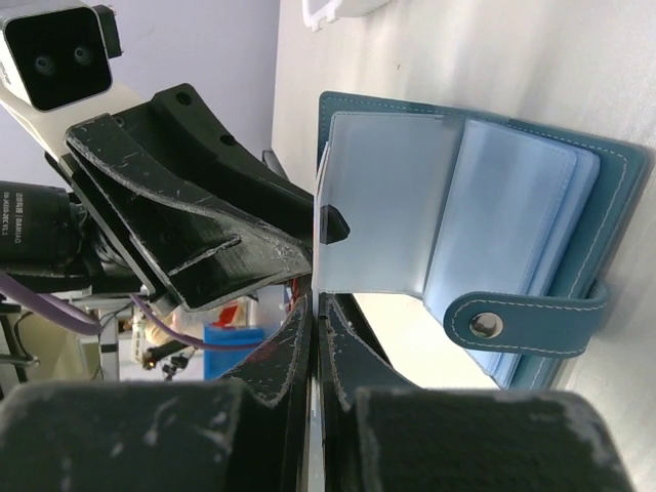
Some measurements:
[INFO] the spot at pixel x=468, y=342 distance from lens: 4.9 inches
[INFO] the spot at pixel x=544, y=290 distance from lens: 5.5 inches
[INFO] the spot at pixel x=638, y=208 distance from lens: 4.5 inches
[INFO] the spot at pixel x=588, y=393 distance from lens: 5.2 inches
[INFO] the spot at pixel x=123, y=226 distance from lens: 7.8 inches
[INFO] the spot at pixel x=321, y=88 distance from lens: 15.8 inches
